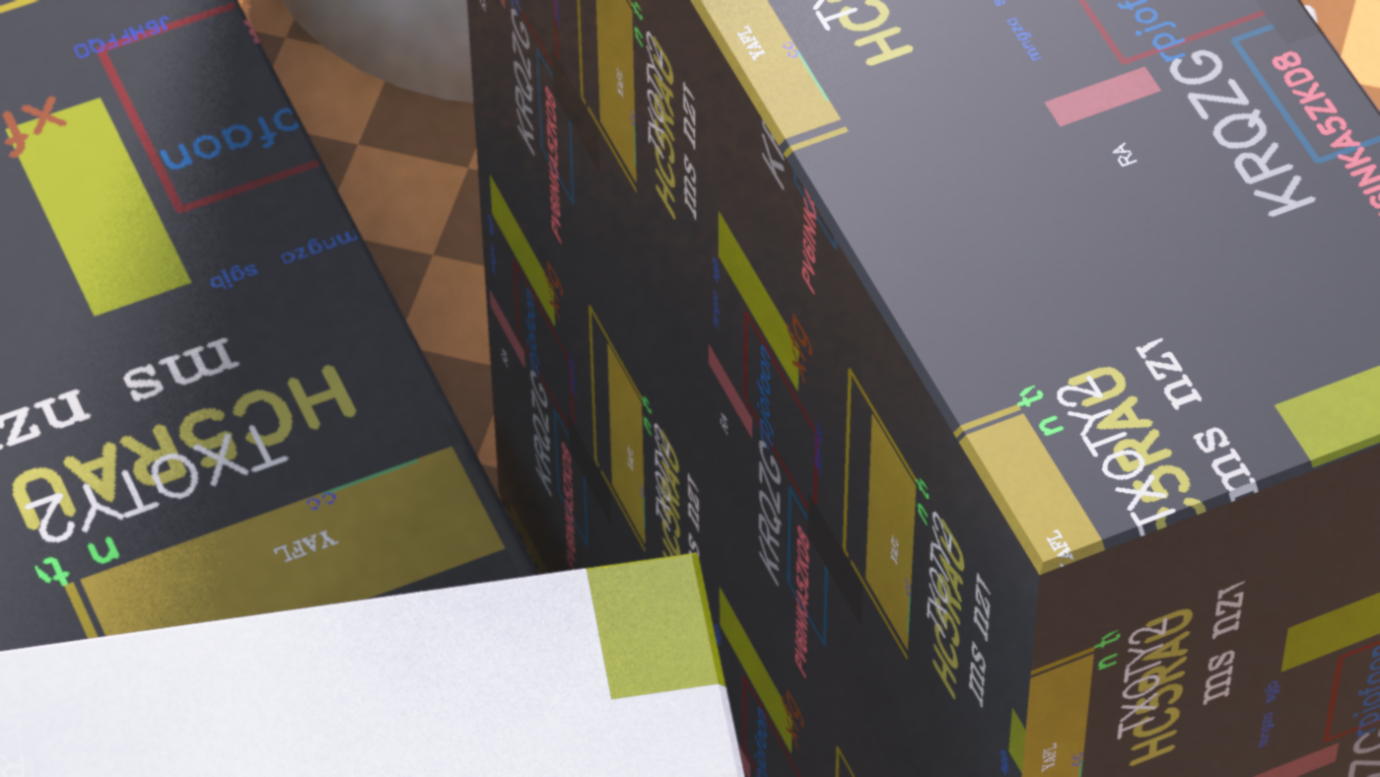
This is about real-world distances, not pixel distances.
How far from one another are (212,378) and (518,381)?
51 millimetres

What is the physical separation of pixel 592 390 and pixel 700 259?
7.8 cm

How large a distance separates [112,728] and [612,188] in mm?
117

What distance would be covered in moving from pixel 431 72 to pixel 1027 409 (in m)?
0.29

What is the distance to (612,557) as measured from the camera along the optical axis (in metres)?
0.68

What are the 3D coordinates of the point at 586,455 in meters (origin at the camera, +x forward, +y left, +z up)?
(0.670, 0.014, -0.009)

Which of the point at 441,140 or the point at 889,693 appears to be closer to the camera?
the point at 889,693

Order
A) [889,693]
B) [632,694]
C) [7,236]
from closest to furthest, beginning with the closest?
[632,694] < [889,693] < [7,236]

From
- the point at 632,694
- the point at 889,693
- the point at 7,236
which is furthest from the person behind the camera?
the point at 7,236

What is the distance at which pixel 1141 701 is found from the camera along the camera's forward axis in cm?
52.6

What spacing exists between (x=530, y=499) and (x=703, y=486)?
10.2cm

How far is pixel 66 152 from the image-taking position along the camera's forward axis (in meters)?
0.74

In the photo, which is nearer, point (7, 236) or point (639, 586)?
point (639, 586)

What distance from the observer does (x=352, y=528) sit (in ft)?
2.29

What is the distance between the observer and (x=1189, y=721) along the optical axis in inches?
21.02

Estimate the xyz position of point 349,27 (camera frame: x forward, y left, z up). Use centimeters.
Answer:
(78.0, 5.5, 5.8)

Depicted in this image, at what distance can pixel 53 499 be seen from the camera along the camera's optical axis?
2.306 ft

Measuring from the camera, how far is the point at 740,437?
0.59 meters

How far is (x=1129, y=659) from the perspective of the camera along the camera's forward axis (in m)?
0.52

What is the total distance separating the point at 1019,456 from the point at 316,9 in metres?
0.30

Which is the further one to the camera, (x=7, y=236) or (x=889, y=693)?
(x=7, y=236)

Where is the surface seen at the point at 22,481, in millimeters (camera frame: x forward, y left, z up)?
(705, 97, -14)

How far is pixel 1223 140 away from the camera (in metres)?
0.53
